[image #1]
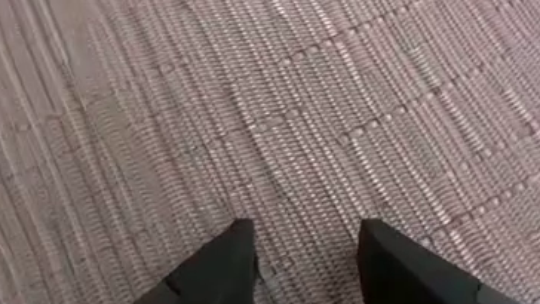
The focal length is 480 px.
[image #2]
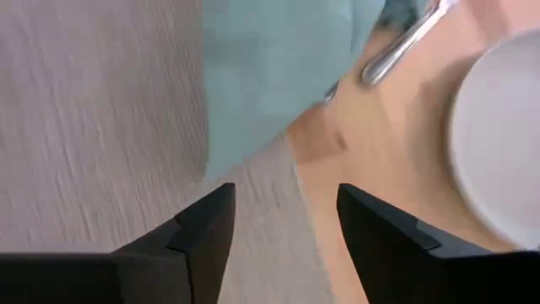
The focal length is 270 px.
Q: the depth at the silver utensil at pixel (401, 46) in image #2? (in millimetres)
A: 251
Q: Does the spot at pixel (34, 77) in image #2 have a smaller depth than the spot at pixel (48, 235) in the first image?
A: no
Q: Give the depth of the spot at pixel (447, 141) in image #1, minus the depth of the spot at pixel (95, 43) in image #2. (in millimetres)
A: -125
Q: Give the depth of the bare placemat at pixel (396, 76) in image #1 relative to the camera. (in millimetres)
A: 124
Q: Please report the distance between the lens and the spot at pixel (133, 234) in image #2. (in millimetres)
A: 232
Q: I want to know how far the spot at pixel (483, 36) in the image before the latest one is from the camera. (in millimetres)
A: 129
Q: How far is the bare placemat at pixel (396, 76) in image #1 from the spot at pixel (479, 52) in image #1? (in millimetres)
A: 25
